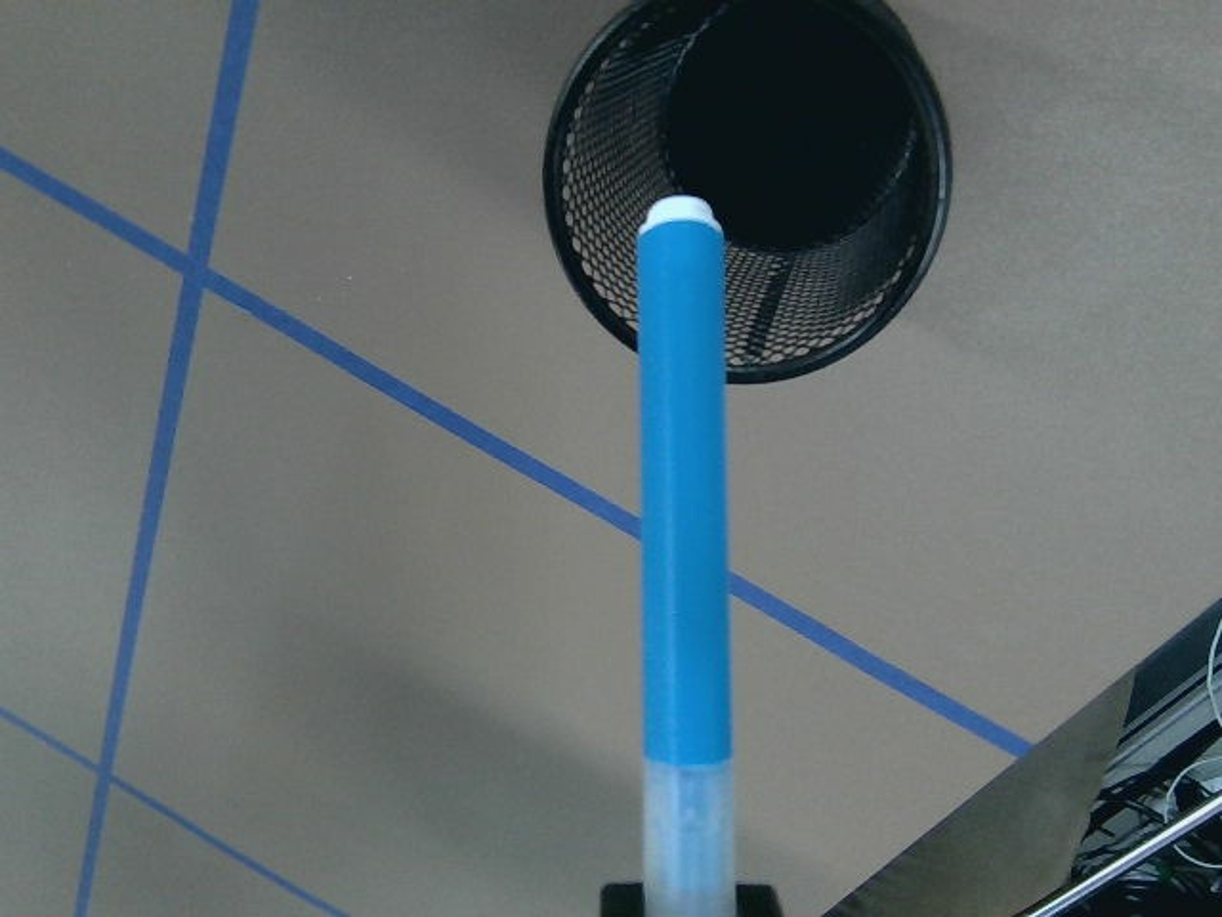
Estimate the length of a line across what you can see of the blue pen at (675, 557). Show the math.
Actual size ≈ 1.4 cm
Opposite edges: (643, 558), (727, 556)
Size in the image = √((727 − 643)² + (558 − 556)²) = 84 px
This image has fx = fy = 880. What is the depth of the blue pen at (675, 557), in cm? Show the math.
Distance from the camera = focal length × actual size / size in the image = 880 × 1.4 / 84 = 14.7 cm
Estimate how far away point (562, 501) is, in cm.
38.0
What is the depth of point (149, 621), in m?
0.51
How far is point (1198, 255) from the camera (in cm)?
26.7
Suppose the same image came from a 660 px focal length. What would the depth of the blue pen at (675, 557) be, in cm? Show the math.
Distance from the camera = focal length × actual size / size in the image = 660 × 1.4 / 84 = 11.0 cm
